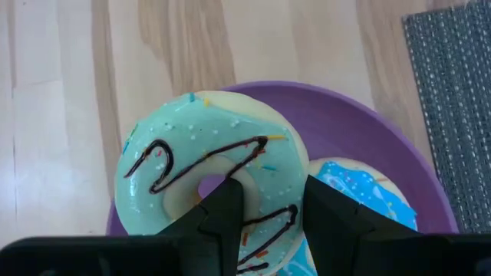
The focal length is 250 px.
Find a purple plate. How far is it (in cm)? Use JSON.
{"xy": [369, 146], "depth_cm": 14.6}
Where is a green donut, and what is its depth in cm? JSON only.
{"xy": [210, 170], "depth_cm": 9.0}
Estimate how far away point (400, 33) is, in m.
0.158
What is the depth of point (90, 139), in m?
0.180
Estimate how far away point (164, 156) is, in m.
0.090
